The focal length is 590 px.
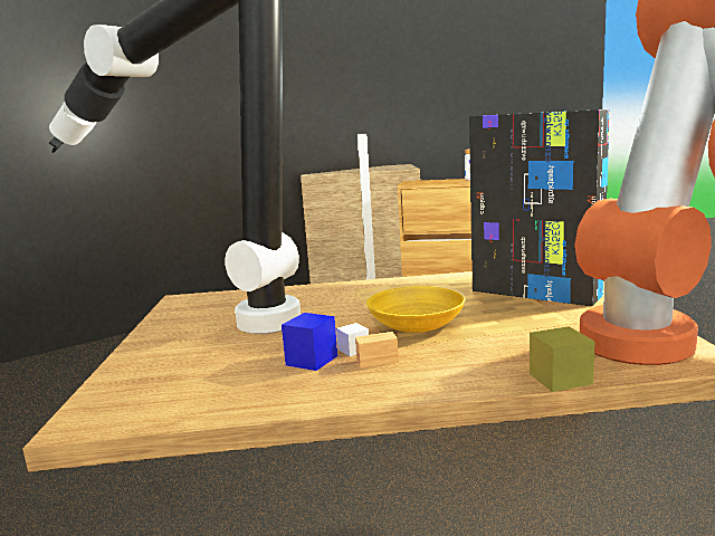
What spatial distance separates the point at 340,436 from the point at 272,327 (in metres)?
0.28

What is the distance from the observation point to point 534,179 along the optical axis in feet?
2.95

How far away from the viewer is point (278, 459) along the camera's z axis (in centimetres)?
200.9

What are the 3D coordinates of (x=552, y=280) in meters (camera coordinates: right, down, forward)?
(0.311, 0.020, 0.919)

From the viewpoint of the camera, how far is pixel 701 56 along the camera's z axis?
2.126 feet

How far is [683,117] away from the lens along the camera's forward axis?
25.76 inches

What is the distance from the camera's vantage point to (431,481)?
1810 mm

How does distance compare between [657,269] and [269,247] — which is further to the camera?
[269,247]

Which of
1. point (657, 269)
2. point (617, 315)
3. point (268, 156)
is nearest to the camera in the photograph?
point (657, 269)

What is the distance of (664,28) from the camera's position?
0.68 meters

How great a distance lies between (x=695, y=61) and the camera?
649 mm

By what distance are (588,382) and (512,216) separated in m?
0.36

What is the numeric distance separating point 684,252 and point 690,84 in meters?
0.19

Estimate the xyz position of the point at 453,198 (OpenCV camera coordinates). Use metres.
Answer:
(0.342, -0.250, 2.086)

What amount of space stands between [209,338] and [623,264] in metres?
0.58

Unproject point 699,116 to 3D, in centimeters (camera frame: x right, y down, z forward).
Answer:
(39.5, -17.5, 65.4)

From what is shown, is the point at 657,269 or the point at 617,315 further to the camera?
the point at 617,315

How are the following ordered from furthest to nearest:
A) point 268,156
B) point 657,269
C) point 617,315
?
1. point 268,156
2. point 617,315
3. point 657,269

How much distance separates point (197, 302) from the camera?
1067 millimetres

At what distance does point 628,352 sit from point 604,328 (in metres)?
0.04

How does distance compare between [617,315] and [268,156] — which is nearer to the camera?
[617,315]

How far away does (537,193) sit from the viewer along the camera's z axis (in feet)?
2.95

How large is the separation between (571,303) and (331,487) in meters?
1.19
